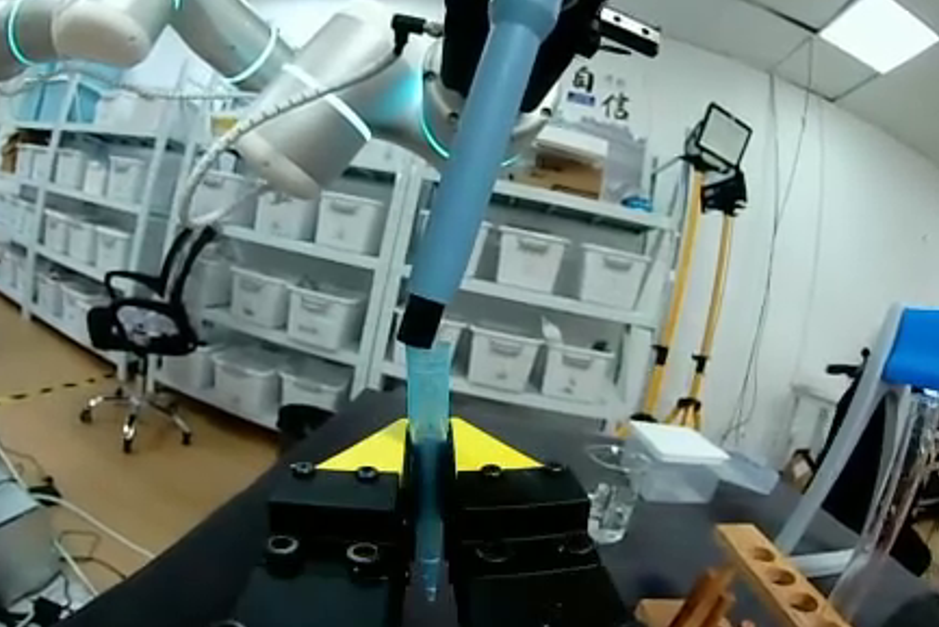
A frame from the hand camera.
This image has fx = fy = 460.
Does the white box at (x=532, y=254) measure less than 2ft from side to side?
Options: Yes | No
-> Yes
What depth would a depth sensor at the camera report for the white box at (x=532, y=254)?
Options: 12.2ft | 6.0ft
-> 6.0ft
